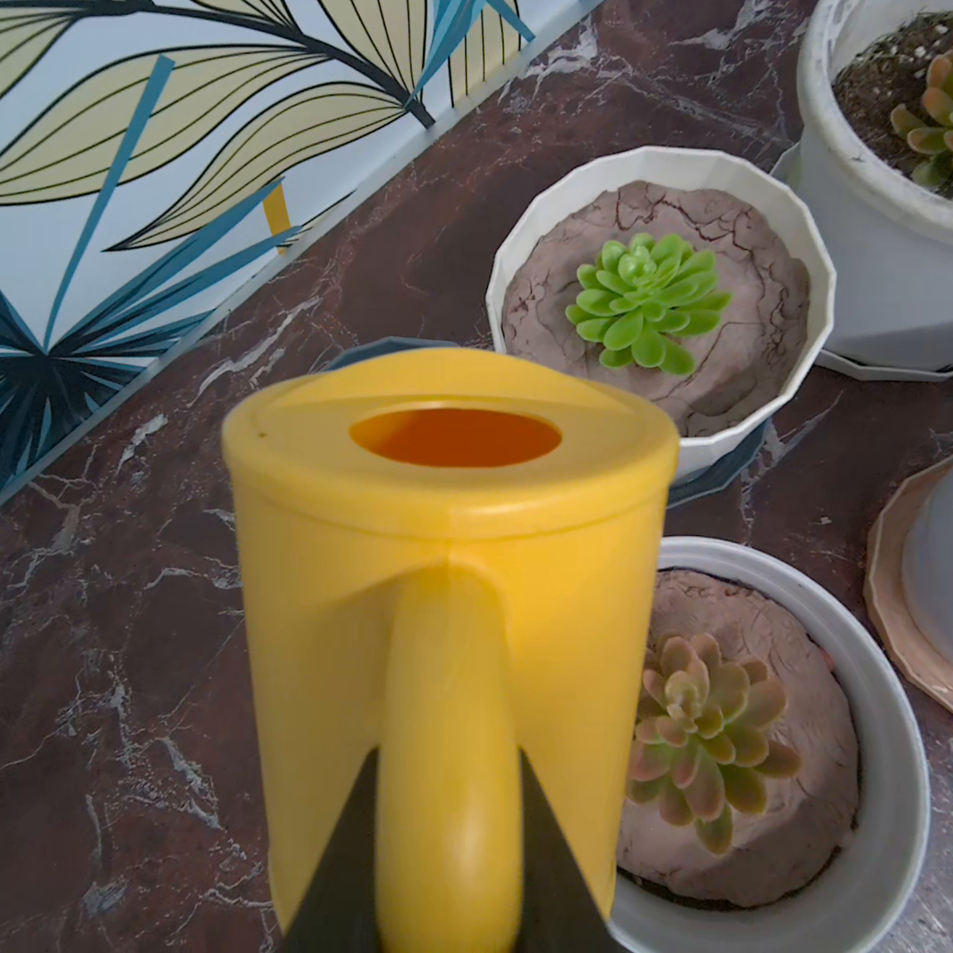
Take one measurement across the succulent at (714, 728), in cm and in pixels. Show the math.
Actual size ~ 6.3 cm
Opposite edges: (660, 814), (758, 661)
Size in pixels = sqrt((758 - 660)**2 + (814 - 661)**2) = 182 px
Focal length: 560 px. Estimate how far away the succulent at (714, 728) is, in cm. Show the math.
Distance = focal length * actual size / size in pixels = 560 * 6.3 / 182 = 19.4 cm
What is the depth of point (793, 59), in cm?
39.3
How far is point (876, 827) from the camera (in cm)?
18.5
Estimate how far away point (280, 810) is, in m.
0.12
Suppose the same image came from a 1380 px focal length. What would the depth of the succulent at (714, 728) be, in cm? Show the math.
Distance = focal length * actual size / size in pixels = 1380 * 6.3 / 182 = 47.8 cm
